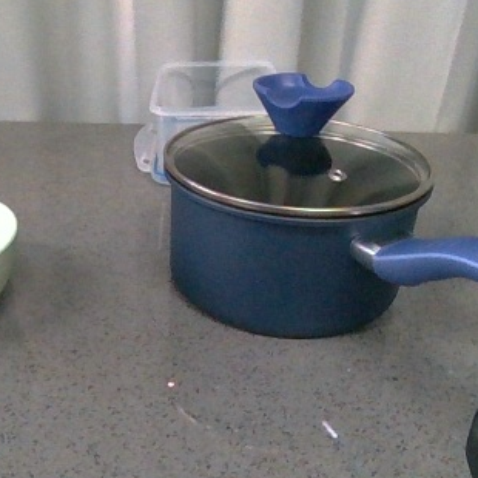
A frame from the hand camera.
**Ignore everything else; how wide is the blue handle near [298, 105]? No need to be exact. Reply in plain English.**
Maybe 48 mm.

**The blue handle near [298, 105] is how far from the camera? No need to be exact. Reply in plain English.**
Roughly 363 mm from the viewpoint.

